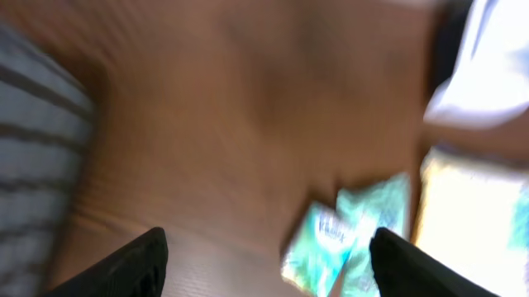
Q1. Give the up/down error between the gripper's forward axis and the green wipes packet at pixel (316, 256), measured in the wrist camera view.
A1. Down 13.1 cm

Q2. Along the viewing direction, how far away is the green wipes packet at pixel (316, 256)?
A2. 25.4 cm

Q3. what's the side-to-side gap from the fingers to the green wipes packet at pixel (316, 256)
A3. Right 4.8 cm

